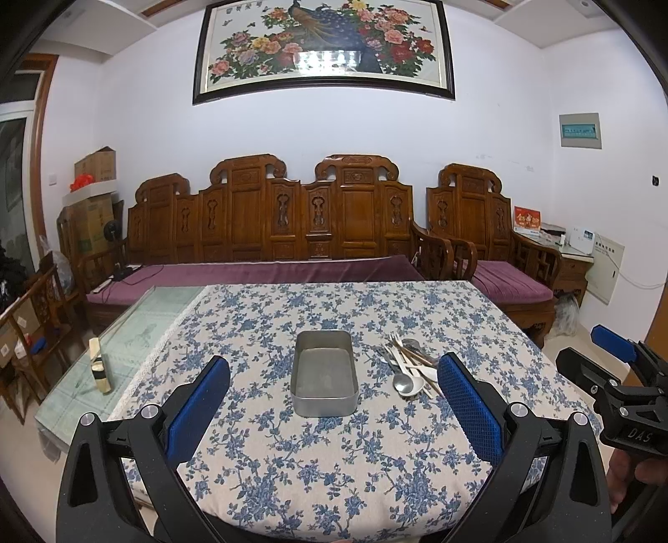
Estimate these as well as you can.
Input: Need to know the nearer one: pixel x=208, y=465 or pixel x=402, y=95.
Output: pixel x=208, y=465
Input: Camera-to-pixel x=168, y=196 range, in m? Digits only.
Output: 1.48
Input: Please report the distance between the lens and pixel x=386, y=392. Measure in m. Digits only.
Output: 0.48
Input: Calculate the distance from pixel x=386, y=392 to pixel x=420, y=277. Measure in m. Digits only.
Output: 0.91
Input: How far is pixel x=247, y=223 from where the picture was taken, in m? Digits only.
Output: 1.54
